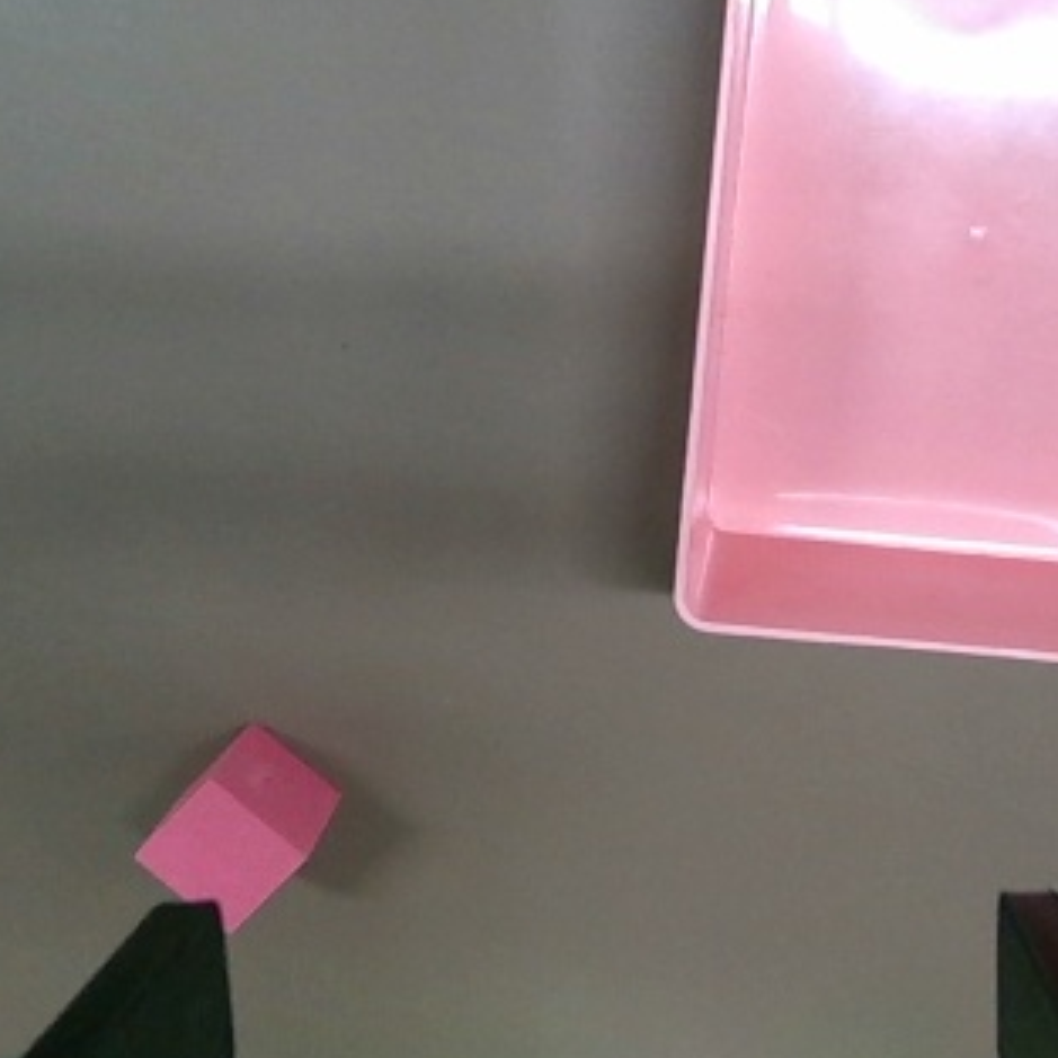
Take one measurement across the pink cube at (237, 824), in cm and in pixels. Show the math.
Actual size ≈ 6.0 cm
Edges: (194, 787), (292, 871)
Size in pixels = √((292 − 194)² + (871 − 787)²) = 129 px
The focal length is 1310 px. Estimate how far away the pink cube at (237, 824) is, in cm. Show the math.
Depth = focal length × actual size ÷ size in pixels = 1310 × 6.0 ÷ 129 = 60.9 cm
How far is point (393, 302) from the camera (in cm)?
60.4
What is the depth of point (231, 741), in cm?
66.1
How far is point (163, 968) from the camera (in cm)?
13.2
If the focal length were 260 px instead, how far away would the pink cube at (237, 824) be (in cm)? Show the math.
Depth = focal length × actual size ÷ size in pixels = 260 × 6.0 ÷ 129 = 12.1 cm
